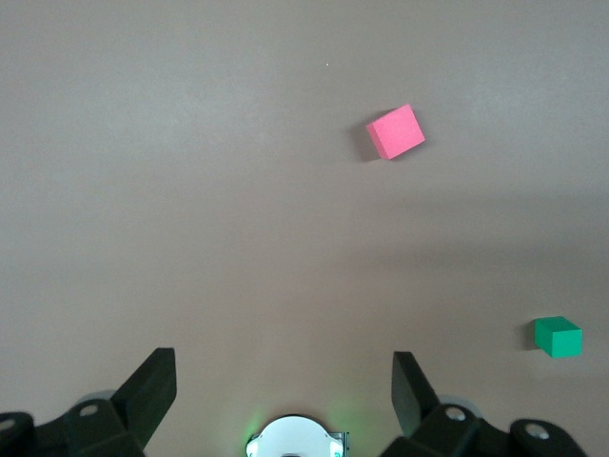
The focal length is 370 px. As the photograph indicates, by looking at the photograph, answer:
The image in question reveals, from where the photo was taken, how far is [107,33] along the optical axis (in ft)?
1.86

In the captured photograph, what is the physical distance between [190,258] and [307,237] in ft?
0.68

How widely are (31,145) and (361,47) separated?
1.833ft

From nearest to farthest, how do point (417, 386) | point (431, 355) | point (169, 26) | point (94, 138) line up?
point (417, 386)
point (169, 26)
point (94, 138)
point (431, 355)

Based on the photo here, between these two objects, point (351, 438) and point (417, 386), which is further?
point (351, 438)

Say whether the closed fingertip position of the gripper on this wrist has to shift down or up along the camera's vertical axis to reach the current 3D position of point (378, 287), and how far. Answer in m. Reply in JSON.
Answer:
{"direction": "down", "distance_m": 0.034}

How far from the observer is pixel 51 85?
0.58 m

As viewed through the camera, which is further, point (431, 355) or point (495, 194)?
point (431, 355)

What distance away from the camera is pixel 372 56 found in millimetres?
569

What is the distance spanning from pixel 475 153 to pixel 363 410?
0.51 meters

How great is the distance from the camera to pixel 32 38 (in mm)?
569

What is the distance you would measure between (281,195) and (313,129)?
0.12 metres

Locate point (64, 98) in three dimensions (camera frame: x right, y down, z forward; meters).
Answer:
(-0.391, -0.216, 0.588)

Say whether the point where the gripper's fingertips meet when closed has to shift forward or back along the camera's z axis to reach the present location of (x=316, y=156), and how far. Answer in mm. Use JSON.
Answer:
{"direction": "forward", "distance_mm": 440}

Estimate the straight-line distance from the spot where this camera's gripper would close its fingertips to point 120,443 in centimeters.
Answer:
8.7

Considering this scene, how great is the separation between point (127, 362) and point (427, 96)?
2.337 feet

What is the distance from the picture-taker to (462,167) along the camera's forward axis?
60.5cm

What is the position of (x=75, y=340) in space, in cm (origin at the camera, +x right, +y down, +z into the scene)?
(-43.3, 20.2, 68.3)

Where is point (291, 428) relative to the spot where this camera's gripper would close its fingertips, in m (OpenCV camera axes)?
(-0.019, 0.308, 0.527)

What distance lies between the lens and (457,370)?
68.9 cm

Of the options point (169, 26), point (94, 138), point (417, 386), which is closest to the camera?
point (417, 386)

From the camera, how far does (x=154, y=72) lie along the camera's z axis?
0.58 metres

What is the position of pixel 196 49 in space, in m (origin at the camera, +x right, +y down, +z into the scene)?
(-0.173, -0.284, 0.570)

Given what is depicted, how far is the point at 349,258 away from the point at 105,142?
1.482ft

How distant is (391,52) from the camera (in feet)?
1.86

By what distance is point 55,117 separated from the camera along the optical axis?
595mm

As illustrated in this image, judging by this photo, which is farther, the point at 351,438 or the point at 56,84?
the point at 351,438
